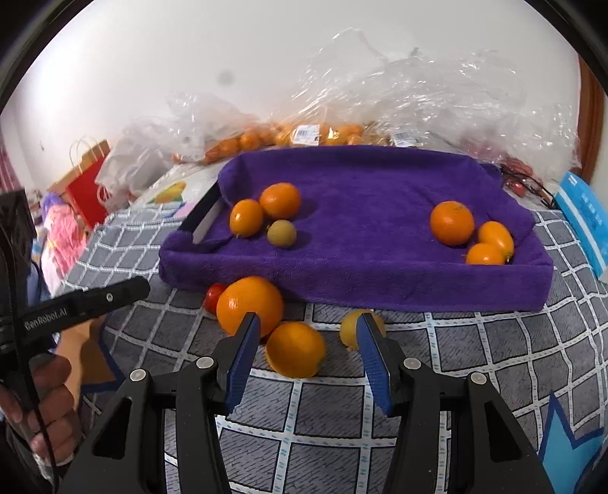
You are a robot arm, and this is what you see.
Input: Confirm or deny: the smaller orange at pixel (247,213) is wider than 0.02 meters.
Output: yes
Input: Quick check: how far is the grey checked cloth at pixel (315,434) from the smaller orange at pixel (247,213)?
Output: 0.18 meters
